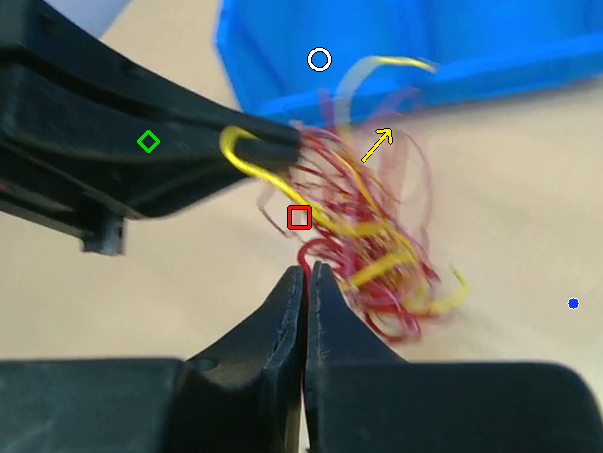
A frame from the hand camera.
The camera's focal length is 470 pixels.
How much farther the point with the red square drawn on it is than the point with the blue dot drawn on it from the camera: 11 cm.
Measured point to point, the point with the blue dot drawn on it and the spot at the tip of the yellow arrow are 20 cm apart.
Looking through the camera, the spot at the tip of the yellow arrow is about 42 cm away.
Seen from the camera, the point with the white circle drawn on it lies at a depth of 47 cm.
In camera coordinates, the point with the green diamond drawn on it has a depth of 18 cm.
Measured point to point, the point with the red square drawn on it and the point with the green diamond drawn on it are 25 cm apart.
